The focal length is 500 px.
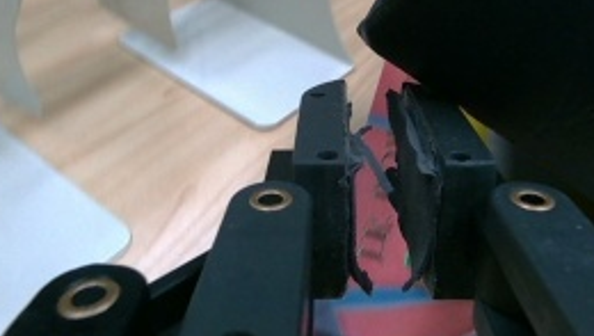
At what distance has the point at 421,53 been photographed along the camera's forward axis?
3.78 inches

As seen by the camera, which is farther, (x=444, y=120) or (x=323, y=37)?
(x=323, y=37)

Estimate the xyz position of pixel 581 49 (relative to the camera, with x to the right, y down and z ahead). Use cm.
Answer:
(4.9, -2.0, 8.0)

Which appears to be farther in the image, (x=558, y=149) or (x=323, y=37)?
(x=323, y=37)

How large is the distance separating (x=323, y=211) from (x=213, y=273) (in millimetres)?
28

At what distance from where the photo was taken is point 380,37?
0.322ft

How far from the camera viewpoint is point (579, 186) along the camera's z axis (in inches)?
3.86

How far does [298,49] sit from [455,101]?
0.241 meters

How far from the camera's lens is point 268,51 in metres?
0.326

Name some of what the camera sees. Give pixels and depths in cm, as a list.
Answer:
- red book (394,328): 14.7 cm

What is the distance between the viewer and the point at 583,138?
0.297 feet

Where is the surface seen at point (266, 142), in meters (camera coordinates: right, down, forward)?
(-0.016, -0.014, 0.271)

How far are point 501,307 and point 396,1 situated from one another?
0.188 ft

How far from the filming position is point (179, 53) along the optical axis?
321mm

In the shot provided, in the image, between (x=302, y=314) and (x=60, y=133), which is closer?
(x=302, y=314)

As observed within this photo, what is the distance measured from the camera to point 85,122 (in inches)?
10.87

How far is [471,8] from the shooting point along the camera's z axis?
85 mm
